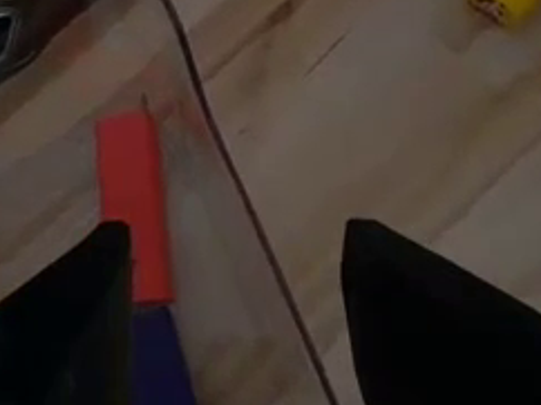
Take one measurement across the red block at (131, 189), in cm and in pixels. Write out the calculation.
Actual size ≈ 7.5 cm
Edge pixels: (125, 115), (142, 302)
Apparent size = sqrt((142 - 125)^2 + (302 - 115)^2) = 188 px
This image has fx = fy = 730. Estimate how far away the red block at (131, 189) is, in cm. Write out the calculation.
Depth = focal length * actual size / apparent size = 730 * 7.5 / 188 = 29.1 cm
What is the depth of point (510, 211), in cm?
28.8
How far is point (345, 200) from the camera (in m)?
0.30
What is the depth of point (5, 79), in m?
0.33
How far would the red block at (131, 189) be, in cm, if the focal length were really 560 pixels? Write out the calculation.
Depth = focal length * actual size / apparent size = 560 * 7.5 / 188 = 22.3 cm
